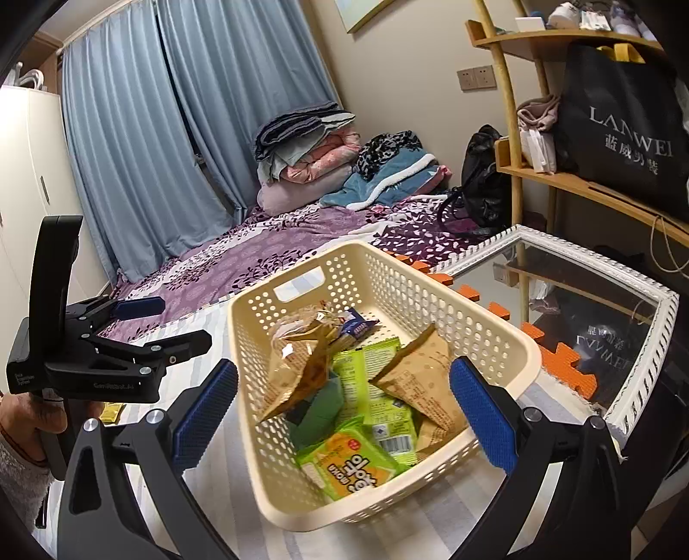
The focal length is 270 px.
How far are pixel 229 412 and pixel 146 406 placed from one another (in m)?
0.205

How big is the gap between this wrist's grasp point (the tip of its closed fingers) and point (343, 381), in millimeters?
125

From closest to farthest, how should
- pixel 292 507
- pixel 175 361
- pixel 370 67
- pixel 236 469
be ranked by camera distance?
pixel 292 507 < pixel 175 361 < pixel 236 469 < pixel 370 67

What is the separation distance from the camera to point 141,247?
4.207 ft

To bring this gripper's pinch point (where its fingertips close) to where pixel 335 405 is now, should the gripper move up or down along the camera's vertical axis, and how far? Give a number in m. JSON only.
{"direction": "down", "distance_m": 0.062}

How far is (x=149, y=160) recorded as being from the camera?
1.140 metres

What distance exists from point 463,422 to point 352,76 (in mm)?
1789

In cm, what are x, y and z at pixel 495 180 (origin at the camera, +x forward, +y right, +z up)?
(60.7, 41.9, 28.6)

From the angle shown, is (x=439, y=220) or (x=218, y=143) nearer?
(x=439, y=220)

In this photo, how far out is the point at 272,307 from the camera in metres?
0.341

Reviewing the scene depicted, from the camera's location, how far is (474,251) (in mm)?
462

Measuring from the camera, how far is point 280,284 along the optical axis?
1.108ft

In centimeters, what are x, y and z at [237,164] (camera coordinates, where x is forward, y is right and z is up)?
(143.6, -66.3, 74.2)

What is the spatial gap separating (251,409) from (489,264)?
1.428ft

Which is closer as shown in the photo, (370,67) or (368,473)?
(368,473)

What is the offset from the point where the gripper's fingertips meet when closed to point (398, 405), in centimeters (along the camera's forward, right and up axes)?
(7.3, 4.4, -6.4)

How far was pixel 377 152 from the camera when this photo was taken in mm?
1139

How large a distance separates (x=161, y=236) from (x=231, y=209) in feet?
1.607

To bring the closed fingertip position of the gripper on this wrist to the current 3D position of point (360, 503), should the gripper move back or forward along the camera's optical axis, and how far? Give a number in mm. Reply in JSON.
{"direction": "back", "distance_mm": 35}

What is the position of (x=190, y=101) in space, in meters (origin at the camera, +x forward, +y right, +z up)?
(1.085, -0.902, 1.072)

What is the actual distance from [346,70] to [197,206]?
4.188ft

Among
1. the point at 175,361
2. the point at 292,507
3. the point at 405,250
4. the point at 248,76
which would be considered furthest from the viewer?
the point at 248,76

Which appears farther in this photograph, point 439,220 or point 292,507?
point 439,220

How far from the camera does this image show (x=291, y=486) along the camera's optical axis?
14.1 centimetres

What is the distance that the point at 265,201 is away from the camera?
4.524ft

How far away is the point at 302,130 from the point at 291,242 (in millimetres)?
609

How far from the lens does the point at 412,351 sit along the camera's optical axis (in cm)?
22.4
